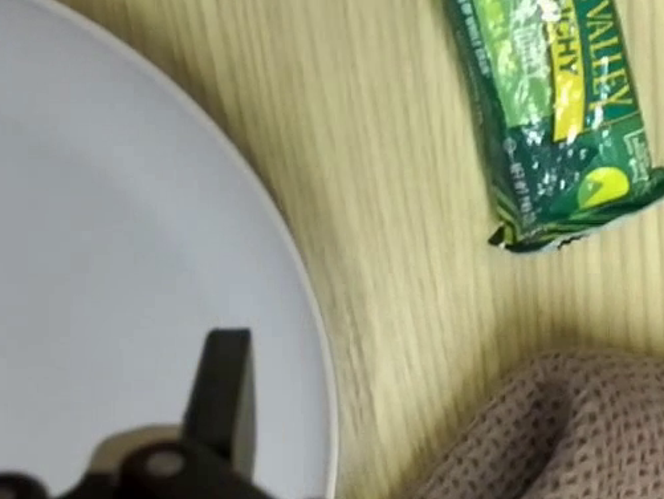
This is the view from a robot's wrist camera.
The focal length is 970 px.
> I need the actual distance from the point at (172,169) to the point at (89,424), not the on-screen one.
approximately 7.8 cm
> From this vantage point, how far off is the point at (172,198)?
approximately 26.5 cm
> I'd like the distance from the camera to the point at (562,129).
approximately 25.3 cm
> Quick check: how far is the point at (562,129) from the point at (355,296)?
approximately 7.6 cm
